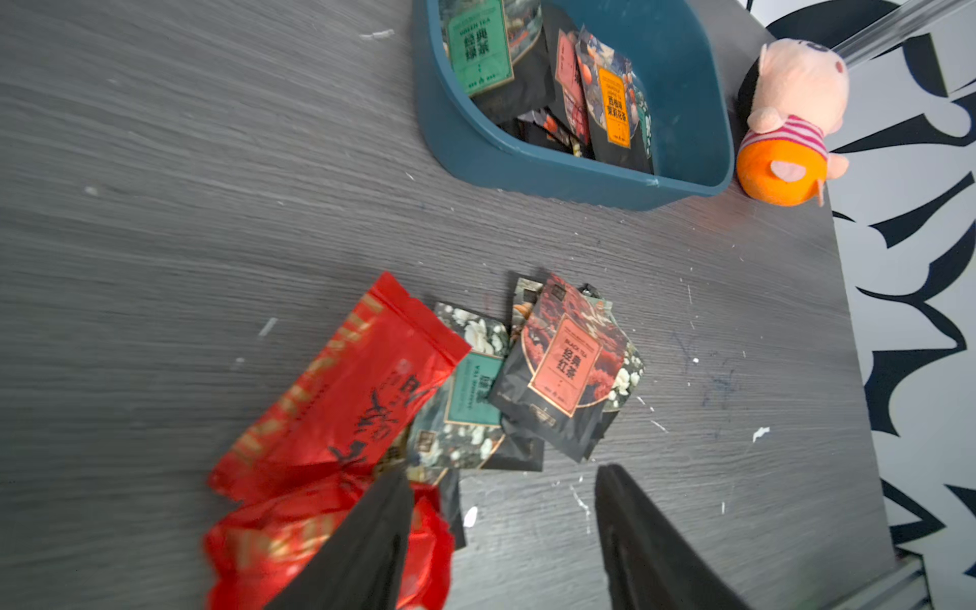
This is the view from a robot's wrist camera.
Do you know how far the fingertips are from the orange label @ 557,382 (centimeters)? A rough figure will do. Leave out the unit.

12

Lining up with the teal storage box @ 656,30 — what's the left/right and up/down move for the gripper (centimeters)? A rough figure will do. Leave out the unit. Positive means right and down.

(13, -14)

How much do the fingers need to go left or right to get in line with the red tea bag @ 333,422 (centimeters)? A rough figure will do. Leave out the unit. Count right as positive.

-7

